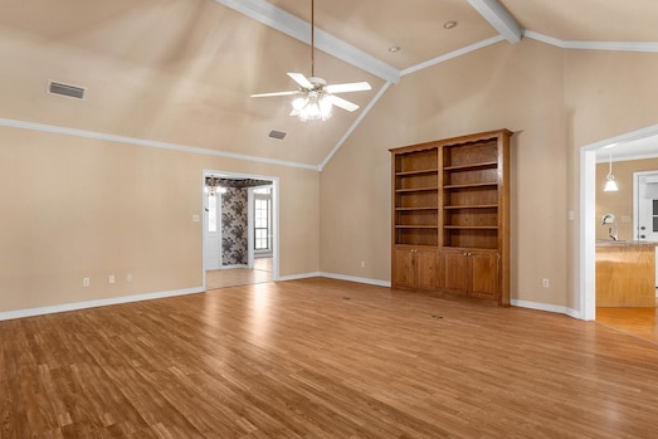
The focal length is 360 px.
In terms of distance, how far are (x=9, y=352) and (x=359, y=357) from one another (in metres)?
3.33

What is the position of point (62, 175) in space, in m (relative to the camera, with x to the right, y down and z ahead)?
(-3.80, -0.62, 5.00)

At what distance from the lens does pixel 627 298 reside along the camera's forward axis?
213 inches

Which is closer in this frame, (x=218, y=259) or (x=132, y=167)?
(x=132, y=167)

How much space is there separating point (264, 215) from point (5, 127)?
7.69 m

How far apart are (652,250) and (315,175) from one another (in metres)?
5.98

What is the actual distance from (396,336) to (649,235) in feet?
24.1

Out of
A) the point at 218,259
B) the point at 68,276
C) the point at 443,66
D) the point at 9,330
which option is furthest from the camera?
the point at 218,259

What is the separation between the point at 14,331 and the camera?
13.2 ft

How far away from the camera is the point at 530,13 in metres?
4.42

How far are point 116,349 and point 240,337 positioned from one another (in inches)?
47.5

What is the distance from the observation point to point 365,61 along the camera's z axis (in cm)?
612

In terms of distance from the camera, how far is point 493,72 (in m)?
5.63

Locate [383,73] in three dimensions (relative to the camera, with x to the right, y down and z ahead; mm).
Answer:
(951, -2606, 6558)

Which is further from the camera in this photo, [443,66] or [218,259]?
[218,259]

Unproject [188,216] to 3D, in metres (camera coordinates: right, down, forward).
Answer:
(-2.50, -0.04, 6.30)

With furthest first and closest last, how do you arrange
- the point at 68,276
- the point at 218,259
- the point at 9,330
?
the point at 218,259 → the point at 68,276 → the point at 9,330

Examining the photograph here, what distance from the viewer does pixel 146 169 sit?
580 centimetres

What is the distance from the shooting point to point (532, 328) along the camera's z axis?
14.0 feet

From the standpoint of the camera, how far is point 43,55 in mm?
4033

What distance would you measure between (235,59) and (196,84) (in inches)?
27.4

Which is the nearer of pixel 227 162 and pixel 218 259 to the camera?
pixel 227 162

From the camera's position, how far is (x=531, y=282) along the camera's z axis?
5274 millimetres
